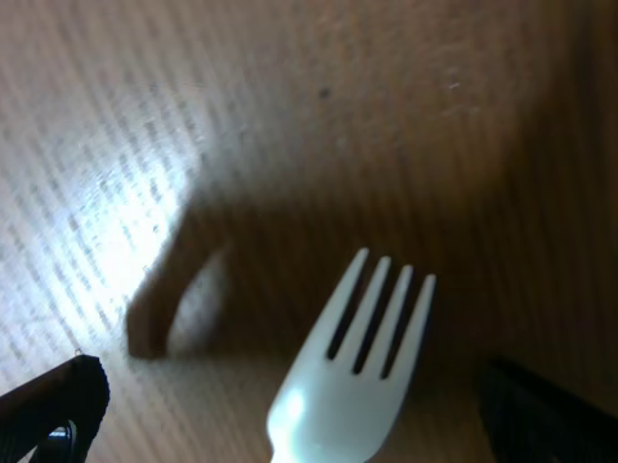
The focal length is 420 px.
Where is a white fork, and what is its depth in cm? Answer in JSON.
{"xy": [334, 409], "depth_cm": 9.1}
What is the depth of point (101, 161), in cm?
8.9
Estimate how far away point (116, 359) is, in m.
0.106
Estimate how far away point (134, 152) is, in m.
0.088
